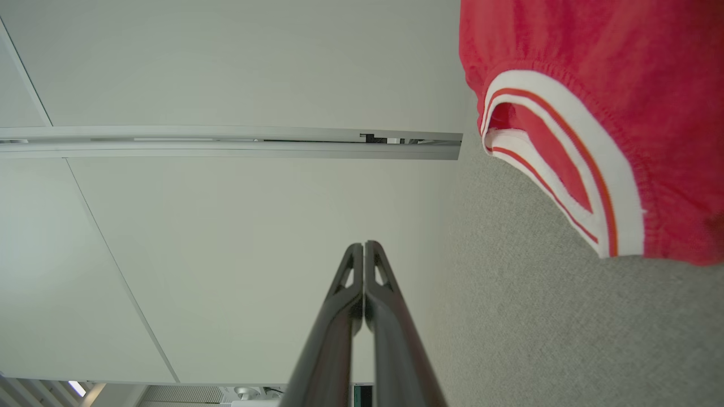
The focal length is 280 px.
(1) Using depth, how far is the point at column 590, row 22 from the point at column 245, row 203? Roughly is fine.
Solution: Going straight from the point at column 590, row 22 to the point at column 245, row 203 covers 75 centimetres.
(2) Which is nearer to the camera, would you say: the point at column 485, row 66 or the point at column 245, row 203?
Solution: Comparing the point at column 485, row 66 and the point at column 245, row 203, the smaller distance from the camera belongs to the point at column 485, row 66.
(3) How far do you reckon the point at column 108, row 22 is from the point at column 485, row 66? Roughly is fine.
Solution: distance from the point at column 108, row 22 to the point at column 485, row 66 is roughly 75 centimetres
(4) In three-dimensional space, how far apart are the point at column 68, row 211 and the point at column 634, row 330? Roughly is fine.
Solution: The estimated distance from the point at column 634, row 330 to the point at column 68, row 211 is 109 centimetres.
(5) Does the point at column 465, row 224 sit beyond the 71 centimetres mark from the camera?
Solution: nope
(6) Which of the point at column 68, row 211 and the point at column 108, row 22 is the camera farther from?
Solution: Of the point at column 68, row 211 and the point at column 108, row 22, the camera is farther from the point at column 68, row 211.
